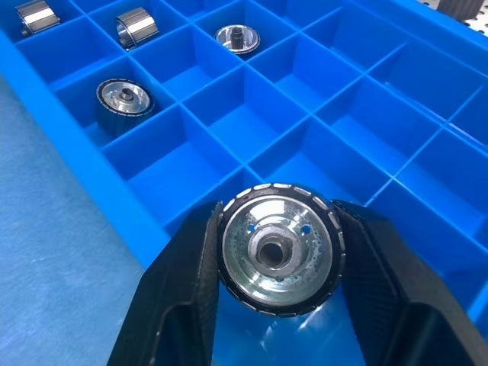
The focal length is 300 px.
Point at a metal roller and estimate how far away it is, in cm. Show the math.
Pixel: (136, 26)
Edges: (119, 35), (153, 18)
Apparent span = sqrt((153 - 119)^2 + (35 - 18)^2) = 38 px
Actual span: about 2.8 cm
Distance = focal length * actual span / apparent span = 300 * 2.8 / 38 = 22.1 cm
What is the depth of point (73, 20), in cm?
20.4
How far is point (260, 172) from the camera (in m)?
0.169
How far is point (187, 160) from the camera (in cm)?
18.5
